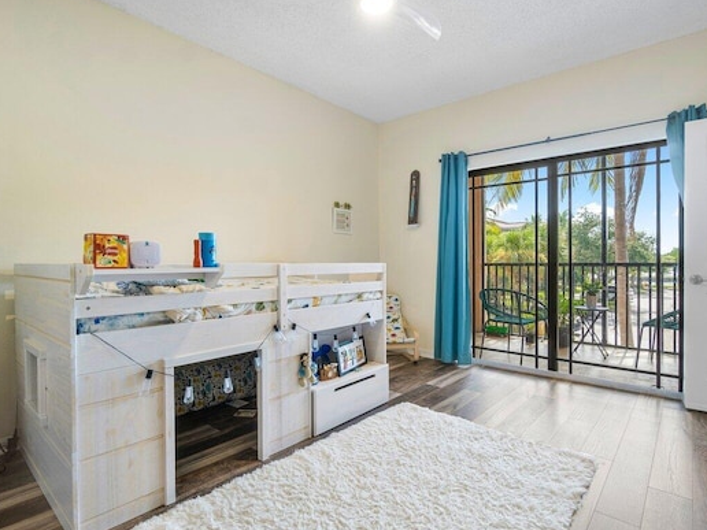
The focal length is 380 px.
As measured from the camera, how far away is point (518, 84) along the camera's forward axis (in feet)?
11.3

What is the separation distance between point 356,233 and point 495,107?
5.83ft

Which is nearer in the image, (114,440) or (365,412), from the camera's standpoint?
(114,440)

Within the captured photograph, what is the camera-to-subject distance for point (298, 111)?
139 inches

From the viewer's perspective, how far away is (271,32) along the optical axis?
265cm

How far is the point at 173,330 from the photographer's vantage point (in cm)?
162

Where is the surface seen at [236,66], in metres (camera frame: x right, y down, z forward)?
(-0.91, -1.54, 3.03)

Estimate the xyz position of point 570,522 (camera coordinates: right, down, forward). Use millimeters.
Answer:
(820, 973, 1420)

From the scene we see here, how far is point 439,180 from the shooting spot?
3.92m

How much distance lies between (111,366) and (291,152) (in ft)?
8.12

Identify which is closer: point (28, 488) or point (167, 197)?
point (28, 488)

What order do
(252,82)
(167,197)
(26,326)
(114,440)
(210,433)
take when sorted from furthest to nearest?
(252,82)
(167,197)
(210,433)
(26,326)
(114,440)

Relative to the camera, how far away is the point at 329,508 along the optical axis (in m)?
1.48

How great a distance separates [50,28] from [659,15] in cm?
366

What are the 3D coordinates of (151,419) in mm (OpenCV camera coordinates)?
(-821, 631, 1541)

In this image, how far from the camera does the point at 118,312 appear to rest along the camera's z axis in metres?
1.45

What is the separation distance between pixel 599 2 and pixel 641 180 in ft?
5.11

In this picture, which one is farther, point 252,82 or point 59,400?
point 252,82

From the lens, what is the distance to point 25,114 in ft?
6.81

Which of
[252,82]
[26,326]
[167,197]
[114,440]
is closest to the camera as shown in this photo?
[114,440]

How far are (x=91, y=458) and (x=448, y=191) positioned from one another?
334 cm

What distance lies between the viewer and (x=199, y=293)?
5.54ft

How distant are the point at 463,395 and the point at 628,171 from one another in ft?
7.90
